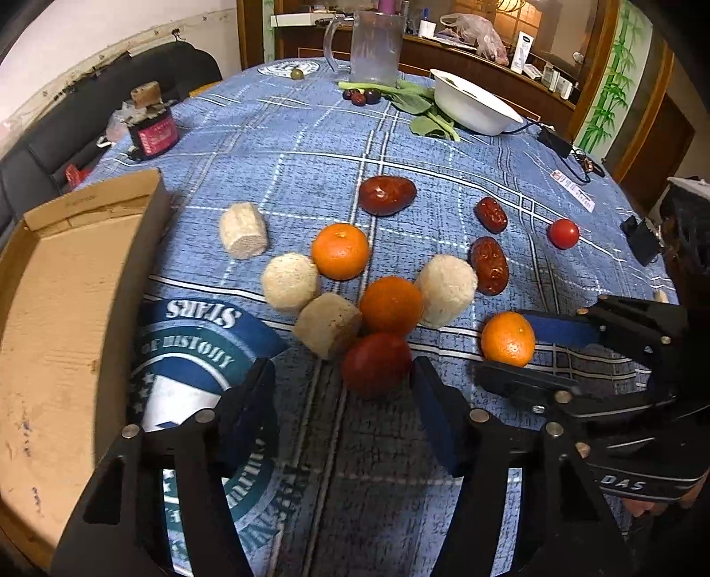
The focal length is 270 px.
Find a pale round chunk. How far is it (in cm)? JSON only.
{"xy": [447, 283], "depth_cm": 13.1}
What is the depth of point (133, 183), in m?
0.16
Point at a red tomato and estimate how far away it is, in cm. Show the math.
Location: (376, 365)
Edges: (343, 381), (409, 348)
Size in the image = √((409 − 343)² + (381 − 348)²) = 74 px
Real size ≈ 3.3 cm
Distance = focal length × real size ÷ size in the image = 270 × 3.3 ÷ 74 = 12.0 cm
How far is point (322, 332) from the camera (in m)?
0.12
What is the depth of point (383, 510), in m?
0.10
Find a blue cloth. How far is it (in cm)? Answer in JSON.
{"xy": [366, 503], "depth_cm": 9.8}
